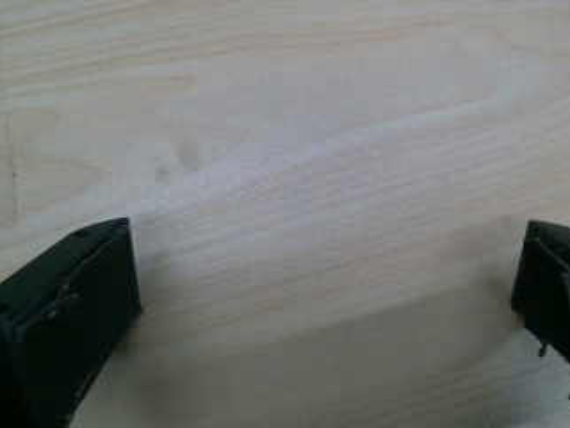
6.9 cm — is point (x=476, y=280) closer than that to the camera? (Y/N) N
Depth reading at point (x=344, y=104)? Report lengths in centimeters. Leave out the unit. 11.1
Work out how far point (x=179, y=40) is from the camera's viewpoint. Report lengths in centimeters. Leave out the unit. 11.8
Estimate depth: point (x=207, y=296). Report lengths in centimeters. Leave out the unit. 9.7
